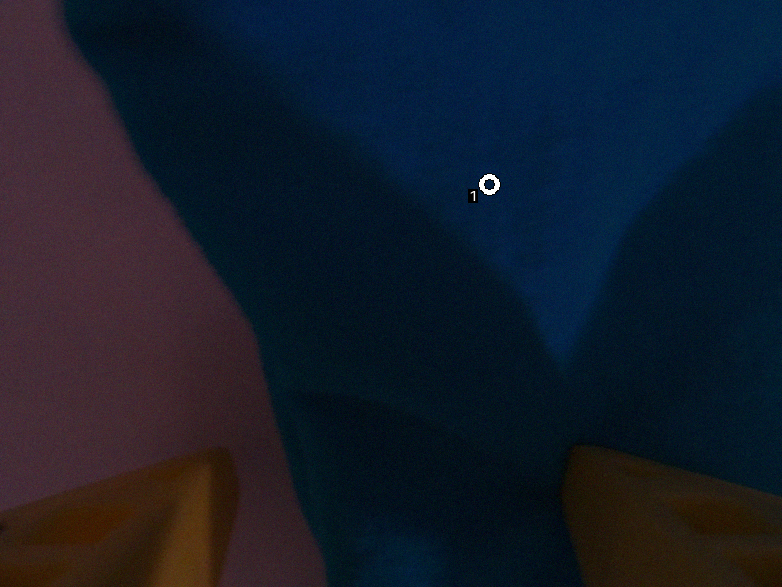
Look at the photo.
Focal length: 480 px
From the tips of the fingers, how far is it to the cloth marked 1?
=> 2.2 inches
